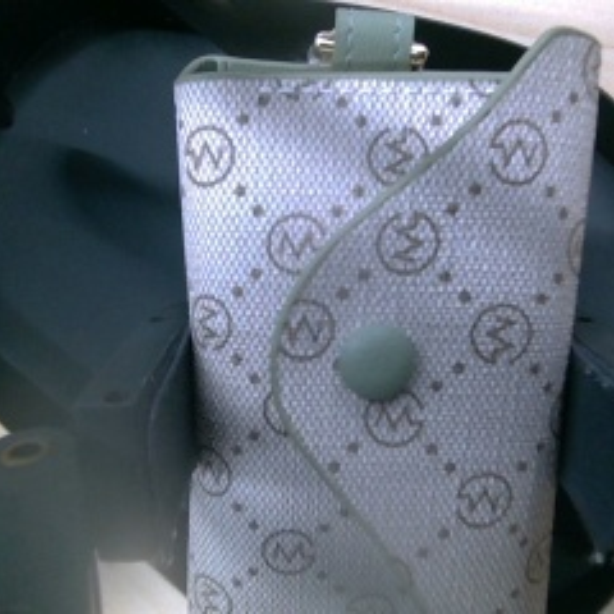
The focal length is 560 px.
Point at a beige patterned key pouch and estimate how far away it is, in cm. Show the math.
Position in the image: (387, 182)
Edges: (190, 312), (571, 312)
Apparent size = 571 − 190 = 381 px
Real size ≈ 5.3 cm
Distance = focal length × real size ÷ apparent size = 560 × 5.3 ÷ 381 = 7.8 cm
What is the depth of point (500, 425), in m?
0.076
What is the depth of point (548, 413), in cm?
7.8
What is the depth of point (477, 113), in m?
0.068
